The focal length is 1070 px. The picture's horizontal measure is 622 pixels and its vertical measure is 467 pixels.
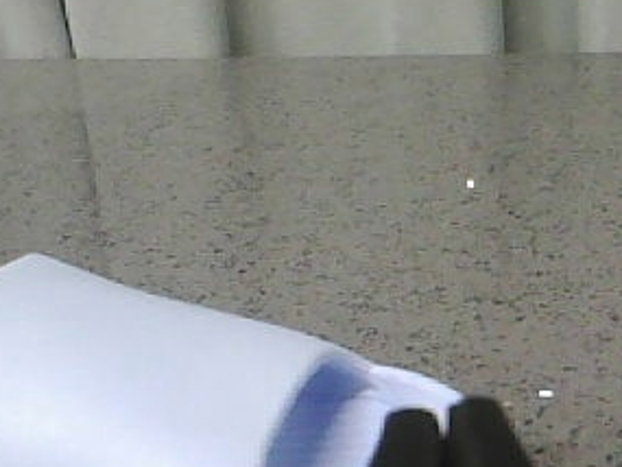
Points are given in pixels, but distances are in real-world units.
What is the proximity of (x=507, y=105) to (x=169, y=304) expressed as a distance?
304 millimetres

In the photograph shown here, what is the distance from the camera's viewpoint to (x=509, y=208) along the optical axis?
410 mm

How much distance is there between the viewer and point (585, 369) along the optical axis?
0.983 ft

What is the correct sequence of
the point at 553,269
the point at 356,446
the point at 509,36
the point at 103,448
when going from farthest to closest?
1. the point at 509,36
2. the point at 553,269
3. the point at 356,446
4. the point at 103,448

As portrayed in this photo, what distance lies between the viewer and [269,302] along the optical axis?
358 mm

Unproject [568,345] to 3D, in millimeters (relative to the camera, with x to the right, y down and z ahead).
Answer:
(76, 34, 312)

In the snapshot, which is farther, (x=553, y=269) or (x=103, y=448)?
(x=553, y=269)

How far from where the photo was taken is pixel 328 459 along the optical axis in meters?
0.242

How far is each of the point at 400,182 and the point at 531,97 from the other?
0.126 metres

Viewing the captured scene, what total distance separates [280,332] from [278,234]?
150 mm

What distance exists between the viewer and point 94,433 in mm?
212

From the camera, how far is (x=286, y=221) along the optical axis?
1.366 ft

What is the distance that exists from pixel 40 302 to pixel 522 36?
1.449ft

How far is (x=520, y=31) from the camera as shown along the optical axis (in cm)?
62.4

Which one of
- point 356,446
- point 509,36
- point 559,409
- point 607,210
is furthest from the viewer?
point 509,36

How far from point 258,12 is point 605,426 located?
442 millimetres

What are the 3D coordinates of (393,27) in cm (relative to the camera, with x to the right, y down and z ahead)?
(4.8, -12.1, 62.3)

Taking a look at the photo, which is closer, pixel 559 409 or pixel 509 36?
pixel 559 409

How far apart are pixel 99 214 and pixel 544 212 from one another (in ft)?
0.579

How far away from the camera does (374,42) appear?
2.085 ft

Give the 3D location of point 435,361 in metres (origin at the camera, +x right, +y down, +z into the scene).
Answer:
(0.036, 0.037, 0.312)

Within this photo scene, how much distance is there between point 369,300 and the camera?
0.352 meters

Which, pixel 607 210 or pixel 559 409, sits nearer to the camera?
pixel 559 409
